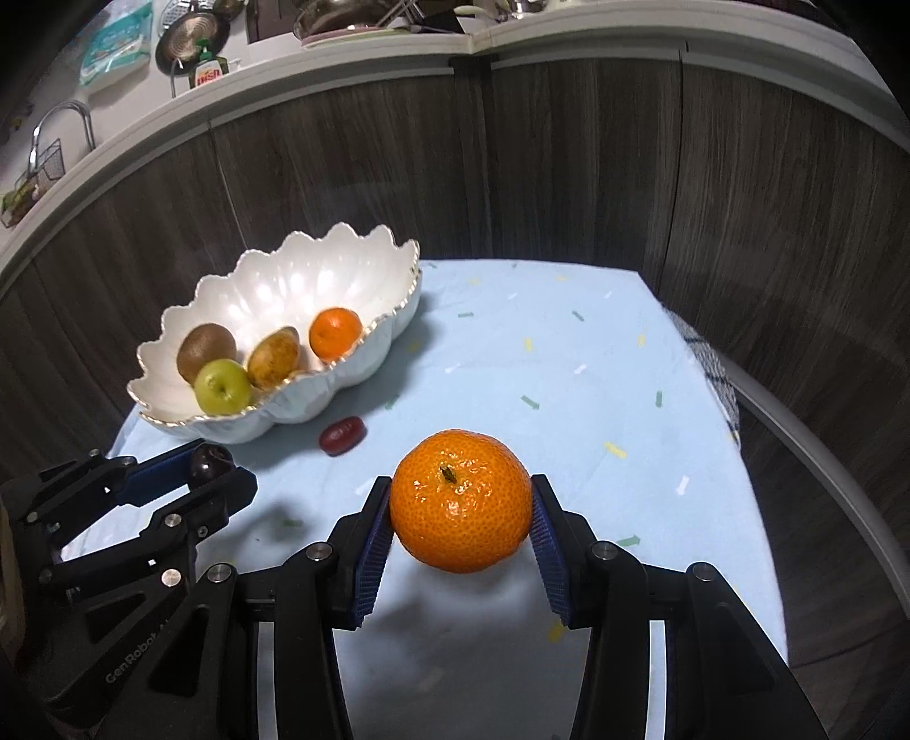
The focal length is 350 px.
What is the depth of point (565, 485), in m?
0.187
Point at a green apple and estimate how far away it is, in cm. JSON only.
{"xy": [222, 389], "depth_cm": 21.7}
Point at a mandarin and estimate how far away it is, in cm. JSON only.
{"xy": [459, 499], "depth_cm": 9.1}
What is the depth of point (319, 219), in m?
0.478
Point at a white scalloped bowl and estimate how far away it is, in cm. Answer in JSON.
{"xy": [371, 276], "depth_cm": 33.2}
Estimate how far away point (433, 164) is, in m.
0.504
